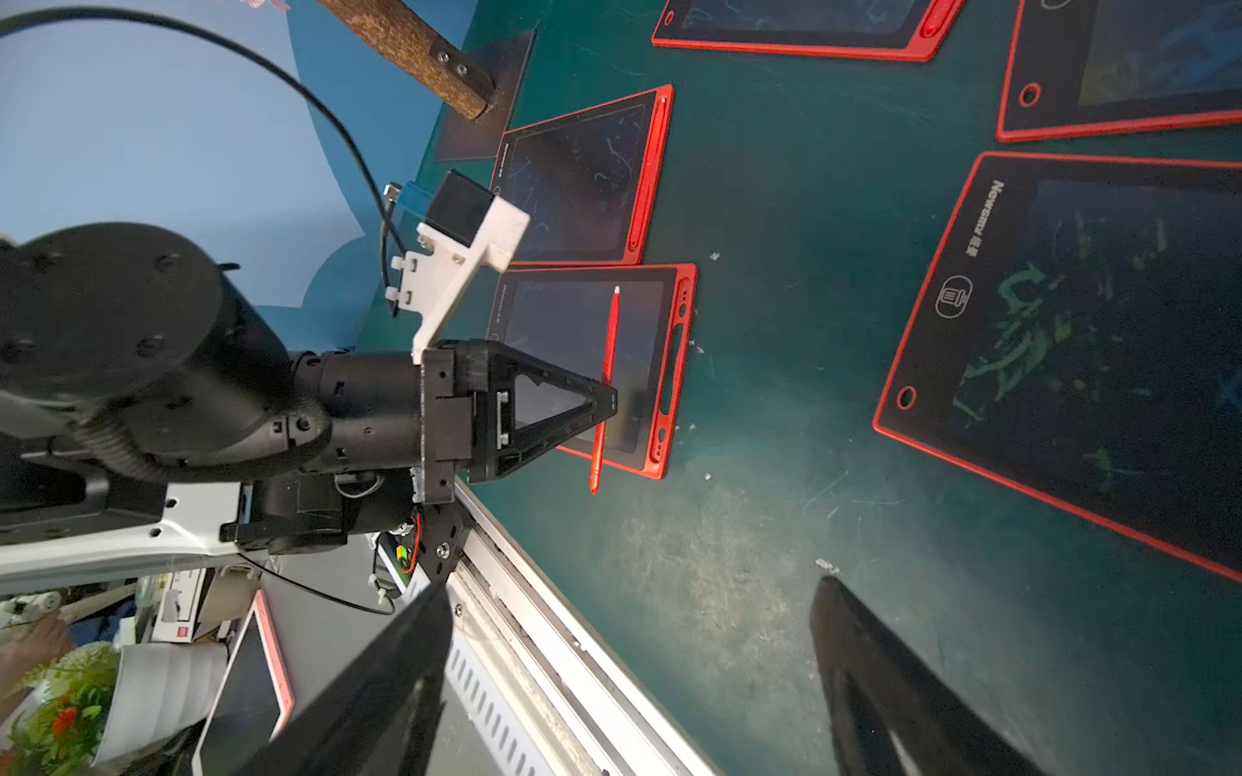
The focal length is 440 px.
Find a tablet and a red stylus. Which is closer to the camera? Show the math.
Tablet: pixel (1067, 373), depth ≈ 19.2 cm
Red stylus: pixel (614, 313), depth ≈ 34.9 cm
Comparison: 19.2 < 34.9
Closer to the camera: tablet
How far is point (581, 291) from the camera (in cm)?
37.6
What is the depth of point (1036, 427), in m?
0.195
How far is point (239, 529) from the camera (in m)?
0.343
